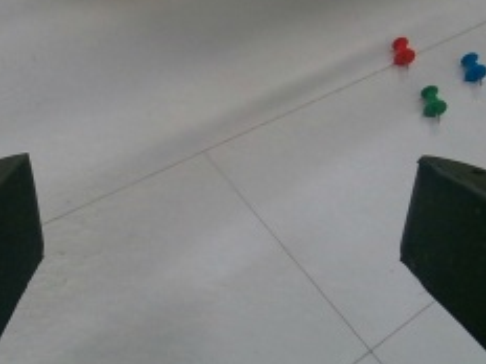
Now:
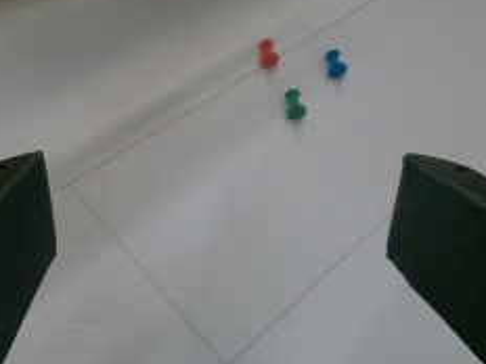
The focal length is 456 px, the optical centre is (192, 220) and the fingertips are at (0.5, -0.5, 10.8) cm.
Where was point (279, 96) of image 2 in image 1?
[413, 93]
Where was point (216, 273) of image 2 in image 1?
[355, 254]
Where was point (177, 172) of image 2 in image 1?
[311, 153]
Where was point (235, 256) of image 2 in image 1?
[374, 240]
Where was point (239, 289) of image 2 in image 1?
[379, 274]
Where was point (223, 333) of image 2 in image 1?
[363, 315]
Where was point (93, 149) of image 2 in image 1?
[226, 122]
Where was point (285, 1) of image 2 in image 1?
[419, 4]
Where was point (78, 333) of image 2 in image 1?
[213, 298]
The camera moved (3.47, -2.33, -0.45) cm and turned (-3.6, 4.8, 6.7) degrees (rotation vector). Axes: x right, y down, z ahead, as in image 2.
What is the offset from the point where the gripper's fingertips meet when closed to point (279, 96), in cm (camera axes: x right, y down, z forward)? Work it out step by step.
Match in image 1: (413, 93)
Lens distortion: small
With the camera's turn undone = (413, 93) rotated by (3.6, -4.8, -6.7) degrees = (354, 44)
Disparity in x = 354 − 279 = 75 px
Pixels from centre = 354 − 192 = 162 px
Depth = (focal length × move right − pixels from centre × move ahead) / disparity = (456 × 3.47 − 162 × (-0.45)) / 75 = (1582.32 − (-72.9)) / 75 = 1655.22 / 75 = 22.1 cm
Right of the camera = (x − centre x) × depth / focal length = (279 − 192) × 22.1 / 456 = 4.2 cm
Down from the camera = (y − centre y) × depth / focal length = (96 − 220) × 22.1 / 456 = -6.0 cm
Offset = (right, down, depth) − fingertips = (4.2, -6.0, 22.1) − (0.5, -0.5, 10.8) = (3.7, -5.5, 11.3) cm
Between the fingers? no
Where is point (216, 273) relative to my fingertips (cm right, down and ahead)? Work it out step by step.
Match in image 1: (355, 254)
Lens distortion: small
With the camera's turn undone = (355, 254) rotated by (3.6, -4.8, -6.7) degrees = (314, 208)
Disparity in x = 314 − 216 = 98 px
Pixels from centre = 314 − 192 = 122 px
Depth = (focal length × move right − pixels from centre × move ahead) / disparity = (456 × 3.47 − 122 × (-0.45)) / 98 = (1582.32 − (-54.9)) / 98 = 1637.22 / 98 = 16.7 cm
Right of the camera = (x − centre x) × depth / focal length = (216 − 192) × 16.7 / 456 = 0.9 cm
Down from the camera = (y − centre y) × depth / focal length = (273 − 220) × 16.7 / 456 = 1.9 cm
Offset = (right, down, depth) − fingertips = (0.9, 1.9, 16.7) − (0.5, -0.5, 10.8) = (0.4, 2.4, 5.9) cm
Between the fingers? no
